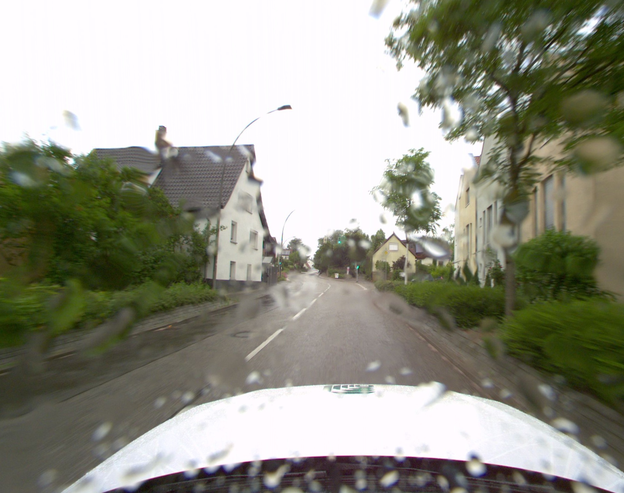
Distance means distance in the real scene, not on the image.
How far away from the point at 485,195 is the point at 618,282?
10.4 meters

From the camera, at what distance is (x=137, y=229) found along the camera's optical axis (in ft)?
41.5

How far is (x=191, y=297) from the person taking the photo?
11.2m

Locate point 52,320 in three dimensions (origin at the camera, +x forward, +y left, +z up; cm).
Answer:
(633, 483, -140)

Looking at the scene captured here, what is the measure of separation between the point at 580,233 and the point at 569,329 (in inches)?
356

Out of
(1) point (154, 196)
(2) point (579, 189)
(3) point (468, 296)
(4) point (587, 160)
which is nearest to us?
(4) point (587, 160)

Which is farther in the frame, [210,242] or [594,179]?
[210,242]

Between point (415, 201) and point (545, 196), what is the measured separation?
518 cm

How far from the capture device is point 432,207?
585 inches

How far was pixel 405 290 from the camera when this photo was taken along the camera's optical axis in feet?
35.0

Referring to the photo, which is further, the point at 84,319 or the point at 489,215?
the point at 489,215

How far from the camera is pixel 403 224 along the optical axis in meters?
15.9

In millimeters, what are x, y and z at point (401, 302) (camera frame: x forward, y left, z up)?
(10970, -3320, -2044)

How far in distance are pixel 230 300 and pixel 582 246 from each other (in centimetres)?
1283

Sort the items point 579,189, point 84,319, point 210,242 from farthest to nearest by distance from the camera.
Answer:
point 210,242
point 579,189
point 84,319

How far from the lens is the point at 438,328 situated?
6437mm

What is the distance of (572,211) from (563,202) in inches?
40.7

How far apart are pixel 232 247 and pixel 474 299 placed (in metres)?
15.0

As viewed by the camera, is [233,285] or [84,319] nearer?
[84,319]

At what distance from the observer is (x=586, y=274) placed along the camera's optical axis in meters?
7.95

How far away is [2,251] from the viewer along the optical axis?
12.2 meters

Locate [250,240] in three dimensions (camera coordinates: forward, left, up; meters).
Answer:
(22.03, 4.07, 0.31)

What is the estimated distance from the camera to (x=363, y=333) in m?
7.14
